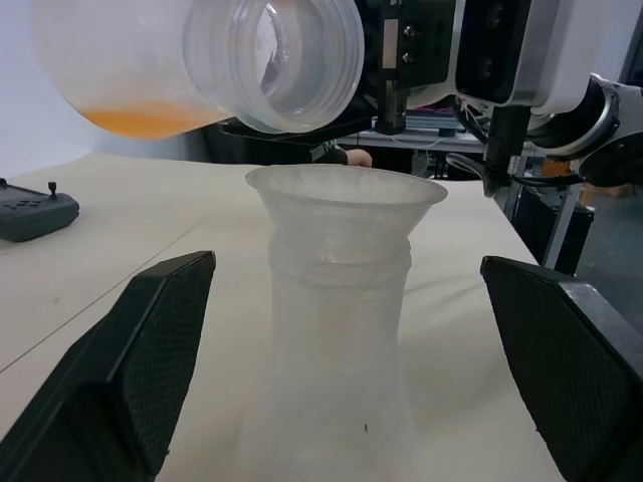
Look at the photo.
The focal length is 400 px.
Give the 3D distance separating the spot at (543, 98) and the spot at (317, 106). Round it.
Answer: 8 cm
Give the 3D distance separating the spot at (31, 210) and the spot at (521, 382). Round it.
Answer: 51 cm
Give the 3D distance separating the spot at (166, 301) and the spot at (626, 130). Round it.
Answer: 34 cm
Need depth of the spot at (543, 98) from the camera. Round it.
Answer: 13 cm
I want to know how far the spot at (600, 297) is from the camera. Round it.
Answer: 7 cm
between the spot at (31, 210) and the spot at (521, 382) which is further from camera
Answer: The spot at (31, 210)
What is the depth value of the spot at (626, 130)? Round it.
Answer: 27 cm
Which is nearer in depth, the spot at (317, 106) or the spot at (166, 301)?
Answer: The spot at (166, 301)
